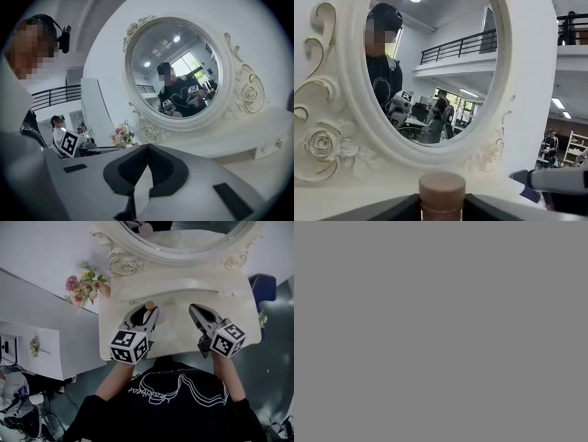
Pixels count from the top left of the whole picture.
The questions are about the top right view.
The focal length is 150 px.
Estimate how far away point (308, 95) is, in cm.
20.0
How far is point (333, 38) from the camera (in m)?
0.197
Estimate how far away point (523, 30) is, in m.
0.548
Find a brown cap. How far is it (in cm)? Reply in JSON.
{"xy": [441, 192], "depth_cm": 8.7}
